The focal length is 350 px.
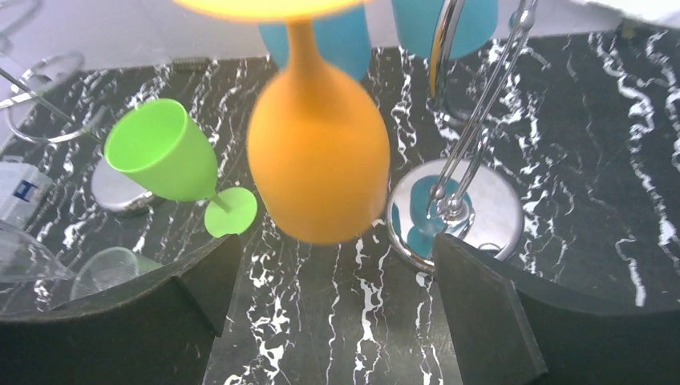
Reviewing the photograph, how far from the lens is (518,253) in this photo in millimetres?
359

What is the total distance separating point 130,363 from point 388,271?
1.065ft

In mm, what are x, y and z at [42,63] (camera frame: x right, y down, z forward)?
(-624, -277, 721)

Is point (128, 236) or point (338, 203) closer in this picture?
point (338, 203)

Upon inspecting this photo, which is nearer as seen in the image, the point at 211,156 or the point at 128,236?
the point at 211,156

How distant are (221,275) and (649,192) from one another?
17.13 inches

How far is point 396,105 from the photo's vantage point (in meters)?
0.488

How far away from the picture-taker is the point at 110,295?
8.4 cm

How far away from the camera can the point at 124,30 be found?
60.5 cm

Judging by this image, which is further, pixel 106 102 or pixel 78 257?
pixel 106 102

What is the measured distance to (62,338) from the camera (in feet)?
0.179

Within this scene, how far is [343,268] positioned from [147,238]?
0.911ft

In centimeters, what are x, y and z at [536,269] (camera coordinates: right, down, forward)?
(19.7, 7.4, 34.8)

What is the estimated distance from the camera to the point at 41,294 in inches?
18.12

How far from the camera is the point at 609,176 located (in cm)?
37.7

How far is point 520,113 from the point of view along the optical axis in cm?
43.9

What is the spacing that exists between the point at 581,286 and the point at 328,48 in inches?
12.62
